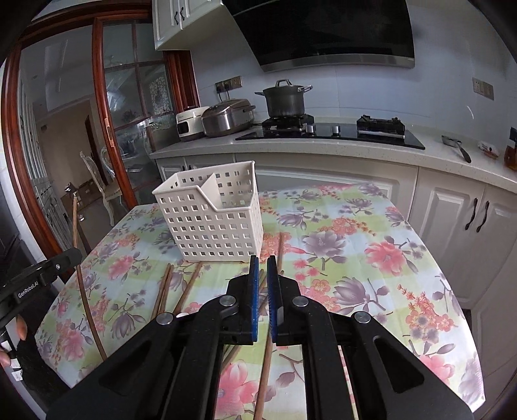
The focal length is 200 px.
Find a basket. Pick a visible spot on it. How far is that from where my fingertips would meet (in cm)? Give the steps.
Where the fingertips would meet: at (261, 268), depth ≈ 12.9 cm
Basket: at (210, 207), depth ≈ 27.5 cm
Ahead = object depth − fingertip depth = 27.5 − 12.9 = 14.6 cm
Right of the fingertips ≈ -7.0 cm
Down from the fingertips ≈ -4.5 cm
Distance = √(ahead² + right² + down²) = √(14.6² + (-7.0)² + (-4.5)²) = 16.8 cm
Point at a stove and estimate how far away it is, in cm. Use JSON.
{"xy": [385, 131], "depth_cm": 65.1}
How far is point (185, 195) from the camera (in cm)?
26.9
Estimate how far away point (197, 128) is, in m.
1.22
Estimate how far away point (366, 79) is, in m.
0.81
